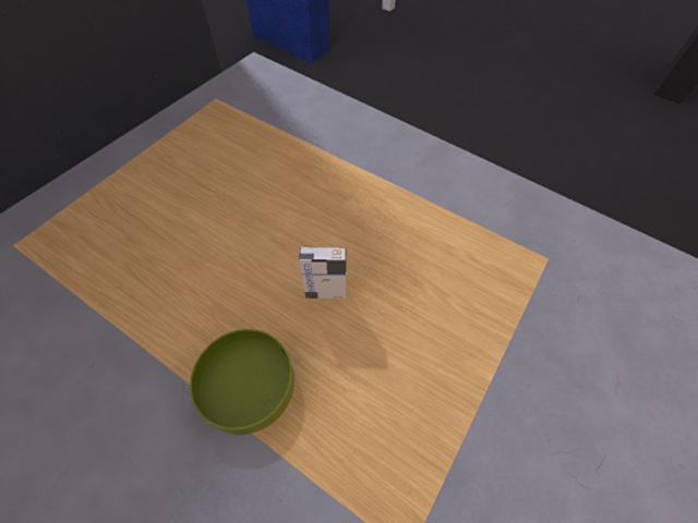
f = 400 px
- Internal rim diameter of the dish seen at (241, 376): 8.7 cm
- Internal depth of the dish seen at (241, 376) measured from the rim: 1.9 cm
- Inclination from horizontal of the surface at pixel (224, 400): 0°
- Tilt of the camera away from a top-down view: 32°
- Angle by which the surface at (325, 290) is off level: 90°
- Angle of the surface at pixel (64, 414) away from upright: 90°
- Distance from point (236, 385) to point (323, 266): 13.8 cm
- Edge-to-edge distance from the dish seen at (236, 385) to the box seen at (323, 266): 5.9 cm
